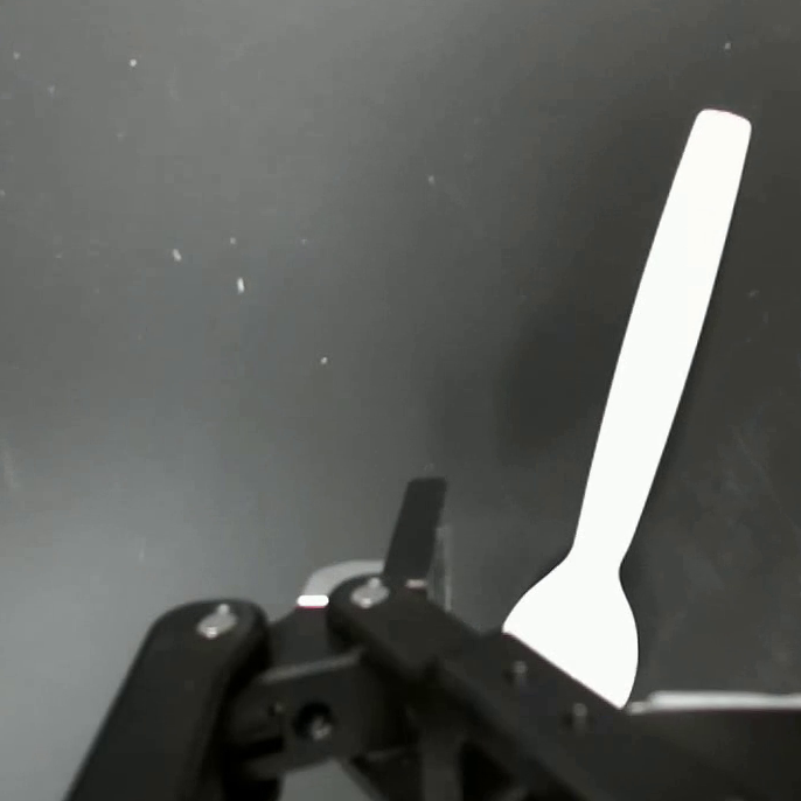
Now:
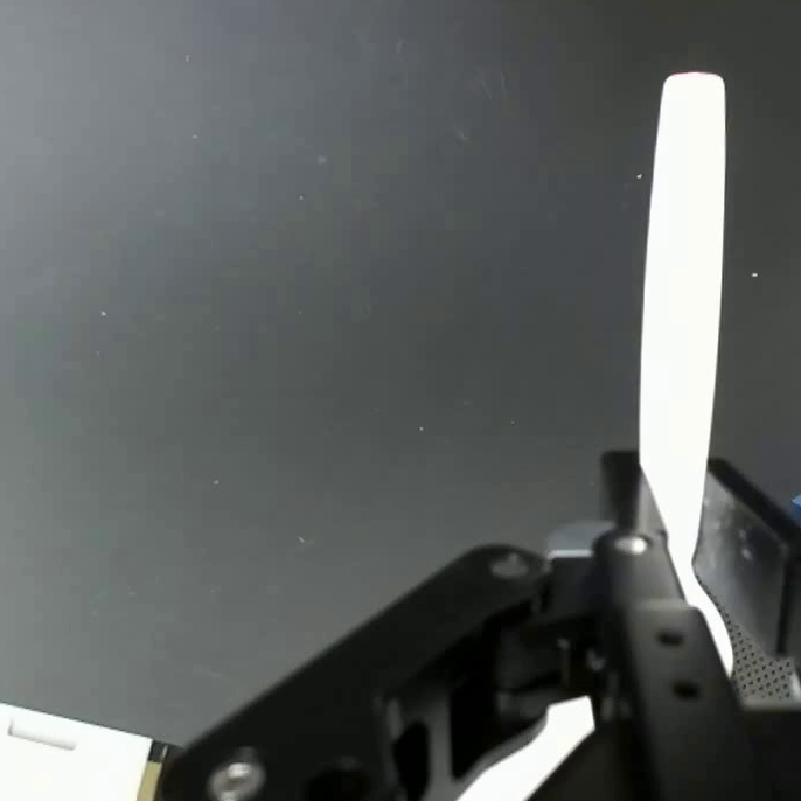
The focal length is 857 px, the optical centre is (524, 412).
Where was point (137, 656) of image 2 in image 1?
out of view
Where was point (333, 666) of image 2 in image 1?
on the gripper
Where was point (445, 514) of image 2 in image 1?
out of view
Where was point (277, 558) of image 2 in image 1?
out of view
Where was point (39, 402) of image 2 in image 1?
out of view
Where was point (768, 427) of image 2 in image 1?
out of view
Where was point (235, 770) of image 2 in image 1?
on the gripper
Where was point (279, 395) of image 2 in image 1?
out of view
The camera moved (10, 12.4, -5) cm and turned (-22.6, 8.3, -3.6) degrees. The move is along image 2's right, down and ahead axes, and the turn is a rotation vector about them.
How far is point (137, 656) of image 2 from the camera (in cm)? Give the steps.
Match in image 1: out of view, so can't triangulate
Estimated depth ≈ 56.1 cm
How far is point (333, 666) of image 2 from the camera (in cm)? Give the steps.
Match in image 1: it moves with the camera, so can't triangulate
Estimated depth ≈ 9.9 cm
